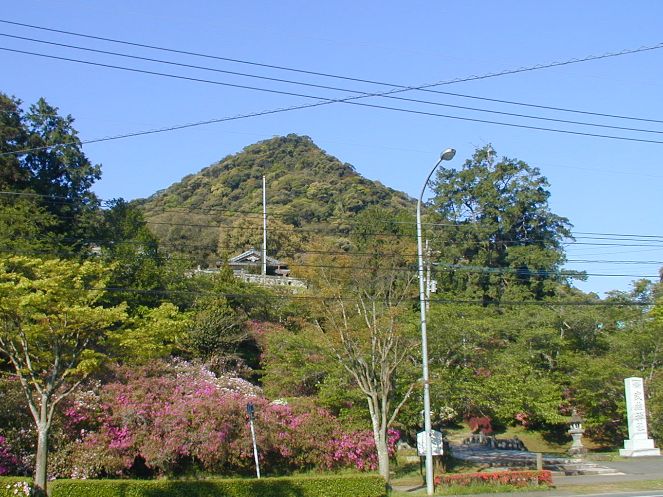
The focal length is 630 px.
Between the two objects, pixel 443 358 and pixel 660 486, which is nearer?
pixel 660 486

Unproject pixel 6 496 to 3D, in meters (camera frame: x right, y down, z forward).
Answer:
(-9.78, 7.46, 18.28)

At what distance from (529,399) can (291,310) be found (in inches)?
640

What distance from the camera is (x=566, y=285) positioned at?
172 ft

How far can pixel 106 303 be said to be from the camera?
3414 centimetres

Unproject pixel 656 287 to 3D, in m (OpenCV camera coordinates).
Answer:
(26.87, 3.26, 52.57)

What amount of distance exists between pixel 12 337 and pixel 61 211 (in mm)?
20590

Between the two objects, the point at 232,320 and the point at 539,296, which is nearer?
the point at 232,320

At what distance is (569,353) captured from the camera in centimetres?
3886

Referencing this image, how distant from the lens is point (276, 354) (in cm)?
3100

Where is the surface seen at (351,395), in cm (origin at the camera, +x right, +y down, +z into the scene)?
(79, 576, 2442)

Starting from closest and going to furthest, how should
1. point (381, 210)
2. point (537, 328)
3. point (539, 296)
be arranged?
point (537, 328) → point (539, 296) → point (381, 210)

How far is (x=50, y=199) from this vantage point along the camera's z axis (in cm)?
3844

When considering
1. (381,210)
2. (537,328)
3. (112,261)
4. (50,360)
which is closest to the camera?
(50,360)

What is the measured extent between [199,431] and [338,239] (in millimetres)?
48911

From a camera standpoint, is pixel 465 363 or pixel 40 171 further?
pixel 40 171

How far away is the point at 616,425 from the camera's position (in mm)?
36607

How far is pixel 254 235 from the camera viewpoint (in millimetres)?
66432

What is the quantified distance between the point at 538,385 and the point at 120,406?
17271 mm

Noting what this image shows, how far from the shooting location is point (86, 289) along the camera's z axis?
22.3 meters

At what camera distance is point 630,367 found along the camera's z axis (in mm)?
35612

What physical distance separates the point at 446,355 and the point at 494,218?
27.7 meters

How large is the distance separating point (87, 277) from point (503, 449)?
2387 cm
